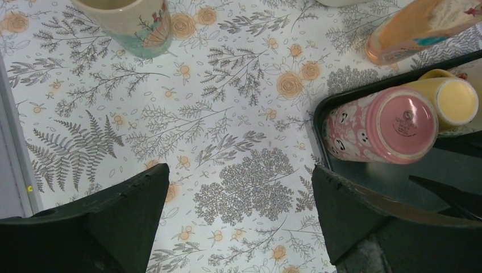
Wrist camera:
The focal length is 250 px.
[request] In comparison to the black tray at column 447, row 167, how is the mug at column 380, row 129 placed relative to the camera: farther or closer?
1. closer
2. farther
[reply] 1. closer
[request] For horizontal centring in the photo, must the black tray at column 447, row 167 travel left or right?
1. left
2. right
[reply] 1. left
[request] If the gripper wants to line up with the mug, which way should it move laterally?
1. right
2. left
[reply] 1. right
